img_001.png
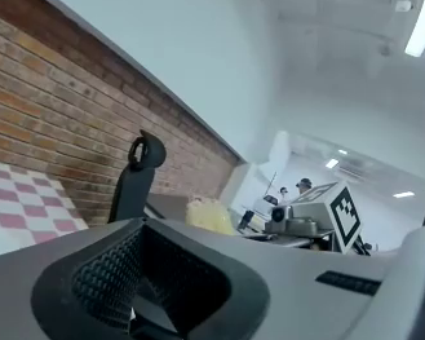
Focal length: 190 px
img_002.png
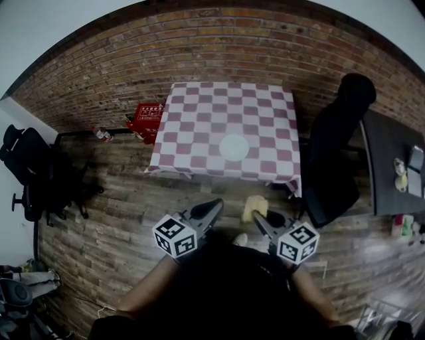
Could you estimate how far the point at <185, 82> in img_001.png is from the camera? ~3.4 feet
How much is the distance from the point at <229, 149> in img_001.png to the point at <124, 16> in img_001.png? ~6.6 feet
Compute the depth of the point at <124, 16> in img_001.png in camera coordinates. ~1.8 feet
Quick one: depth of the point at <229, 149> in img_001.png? ~8.1 feet
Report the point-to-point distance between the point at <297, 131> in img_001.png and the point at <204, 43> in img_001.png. ~7.0 feet
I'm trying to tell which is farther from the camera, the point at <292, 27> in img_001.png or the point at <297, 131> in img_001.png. the point at <297, 131> in img_001.png
